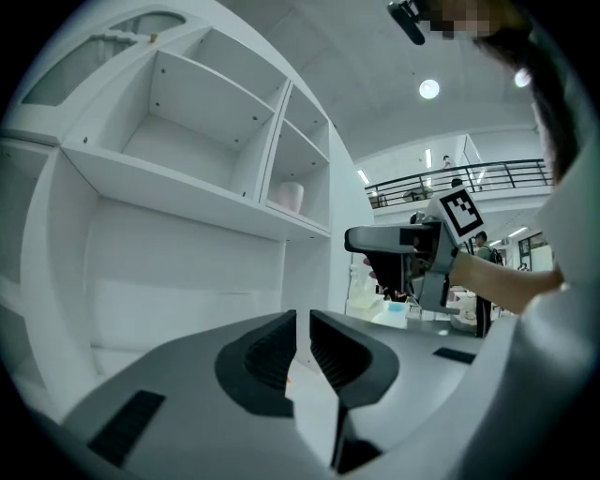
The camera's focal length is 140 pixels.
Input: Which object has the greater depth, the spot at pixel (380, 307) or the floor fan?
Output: no floor fan in this image
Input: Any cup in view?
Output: yes
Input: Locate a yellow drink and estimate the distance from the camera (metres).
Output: no yellow drink visible
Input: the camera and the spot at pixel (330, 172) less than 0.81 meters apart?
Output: yes
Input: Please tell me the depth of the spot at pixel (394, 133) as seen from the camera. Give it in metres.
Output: 3.312 meters
